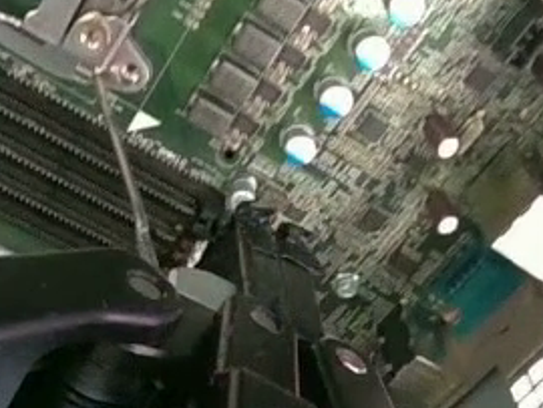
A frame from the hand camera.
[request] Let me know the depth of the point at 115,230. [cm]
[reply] 21.8 centimetres
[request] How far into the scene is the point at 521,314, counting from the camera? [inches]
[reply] 8.3 inches
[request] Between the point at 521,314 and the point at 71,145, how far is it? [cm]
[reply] 12.4 centimetres
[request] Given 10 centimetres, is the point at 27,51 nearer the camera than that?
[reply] no
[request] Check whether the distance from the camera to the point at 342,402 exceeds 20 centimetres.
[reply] no
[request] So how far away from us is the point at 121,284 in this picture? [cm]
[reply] 10.7 centimetres
